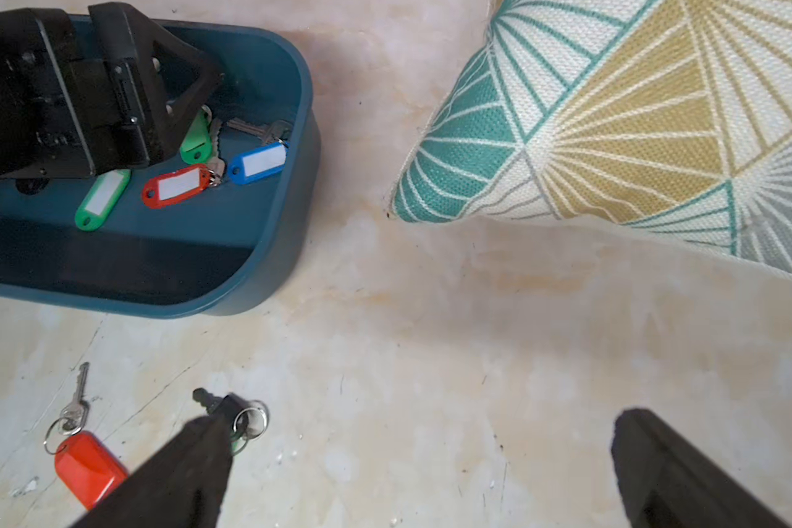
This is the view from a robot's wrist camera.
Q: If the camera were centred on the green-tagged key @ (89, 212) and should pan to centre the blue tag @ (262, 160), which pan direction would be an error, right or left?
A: left
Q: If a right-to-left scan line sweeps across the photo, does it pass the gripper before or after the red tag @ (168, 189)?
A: before
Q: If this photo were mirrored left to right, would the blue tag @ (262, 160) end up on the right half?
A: yes
